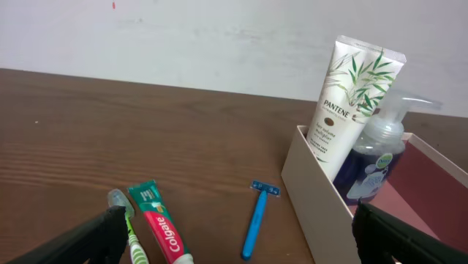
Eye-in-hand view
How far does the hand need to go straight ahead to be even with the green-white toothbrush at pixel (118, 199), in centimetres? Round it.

13 cm along the approach axis.

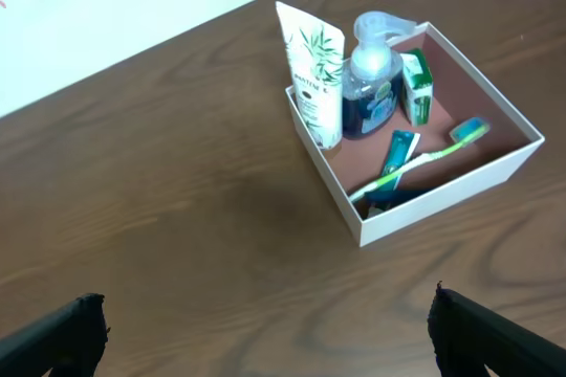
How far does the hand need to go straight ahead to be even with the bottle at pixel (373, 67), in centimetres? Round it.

30 cm along the approach axis.

